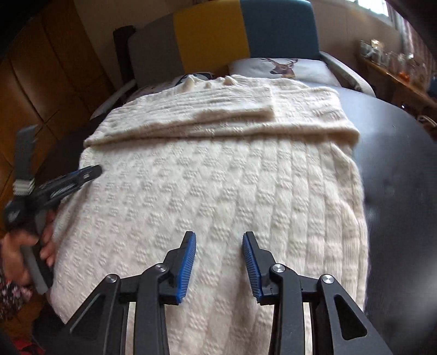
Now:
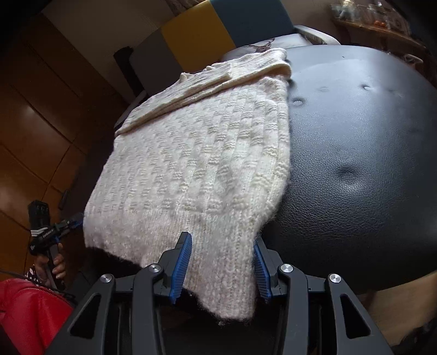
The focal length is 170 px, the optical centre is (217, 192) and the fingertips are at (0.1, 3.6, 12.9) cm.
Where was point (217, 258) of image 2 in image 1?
out of view
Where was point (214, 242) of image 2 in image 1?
out of view
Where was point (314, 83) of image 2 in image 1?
[378, 168]
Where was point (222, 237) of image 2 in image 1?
out of view
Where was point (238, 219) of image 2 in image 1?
out of view
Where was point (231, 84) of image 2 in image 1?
[277, 131]
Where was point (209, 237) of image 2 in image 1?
out of view
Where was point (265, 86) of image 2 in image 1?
[335, 166]
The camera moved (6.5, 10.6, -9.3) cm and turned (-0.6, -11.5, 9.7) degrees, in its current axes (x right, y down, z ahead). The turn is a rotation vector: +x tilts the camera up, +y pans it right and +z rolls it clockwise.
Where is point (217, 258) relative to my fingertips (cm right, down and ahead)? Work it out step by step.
Match in image 1: out of view, so can't triangulate
Depth ≈ 11.7 cm
Right of the camera ≈ 0.0 cm
Down from the camera ≈ 4.8 cm
Offset = (right, down, depth) - fingertips = (0.0, 4.8, 11.7) - (0.1, 3.6, 12.9) = (-0.1, 1.2, -1.2) cm
Between the fingers? yes
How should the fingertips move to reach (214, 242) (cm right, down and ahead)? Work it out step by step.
Match in image 1: out of view, so can't triangulate
Depth ≈ 12.9 cm
Right of the camera = (x - centre x) × depth / focal length = (214 - 217) × 12.9 / 170 = -0.2 cm
Down from the camera = (y - centre y) × depth / focal length = (242 - 192) × 12.9 / 170 = 3.8 cm
Offset = (right, down, depth) - fingertips = (-0.2, 3.8, 12.9) - (0.1, 3.6, 12.9) = (-0.3, 0.2, 0.0) cm
Between the fingers? yes
